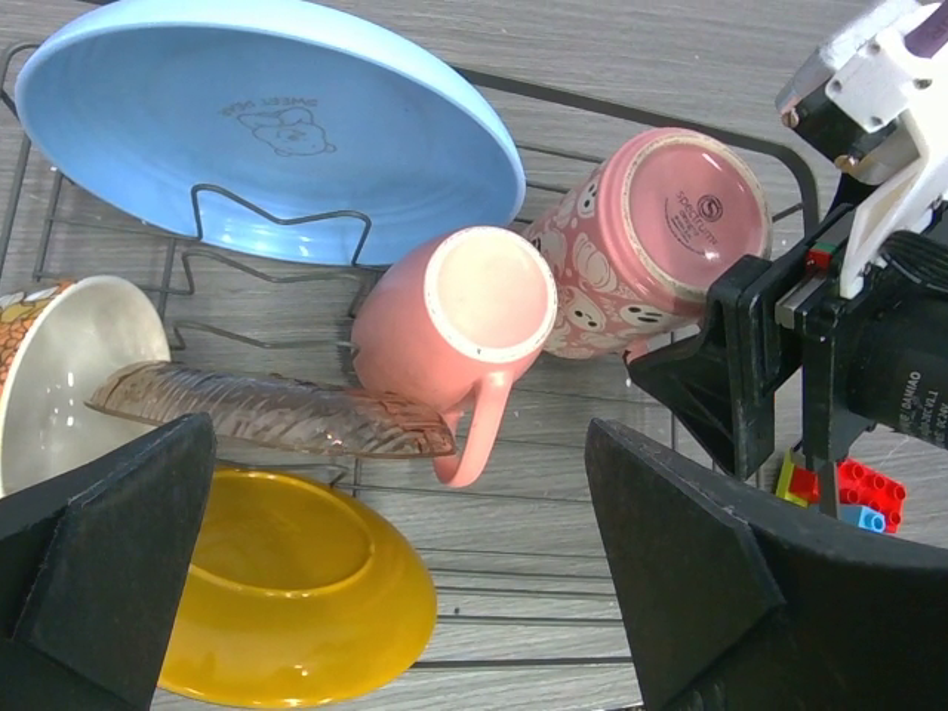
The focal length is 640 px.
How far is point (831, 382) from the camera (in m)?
0.220
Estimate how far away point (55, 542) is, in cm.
8.3
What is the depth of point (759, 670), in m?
0.077
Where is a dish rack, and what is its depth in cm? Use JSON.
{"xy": [516, 588], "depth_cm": 36.5}
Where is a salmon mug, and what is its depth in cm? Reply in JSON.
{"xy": [458, 310], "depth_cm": 25.5}
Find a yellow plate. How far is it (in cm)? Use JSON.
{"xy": [305, 611], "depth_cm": 22.1}
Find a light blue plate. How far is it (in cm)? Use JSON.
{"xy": [262, 97], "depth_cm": 24.9}
